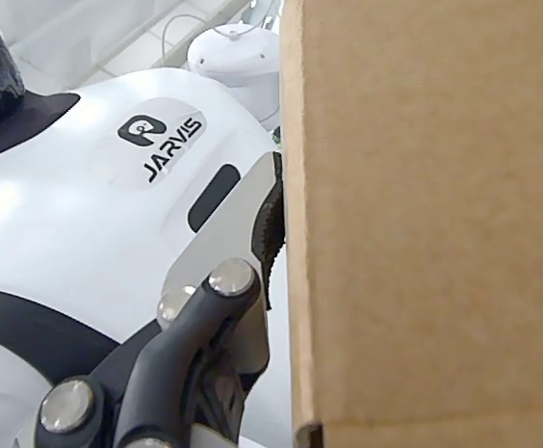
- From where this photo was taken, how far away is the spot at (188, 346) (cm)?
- 8.0cm.
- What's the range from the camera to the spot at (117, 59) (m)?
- 5.607m.
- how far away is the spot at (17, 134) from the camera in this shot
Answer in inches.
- 16.0in.
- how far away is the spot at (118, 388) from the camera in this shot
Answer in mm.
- 86mm.
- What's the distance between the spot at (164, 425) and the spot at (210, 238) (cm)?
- 4.3cm.
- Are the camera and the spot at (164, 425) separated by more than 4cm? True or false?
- True.
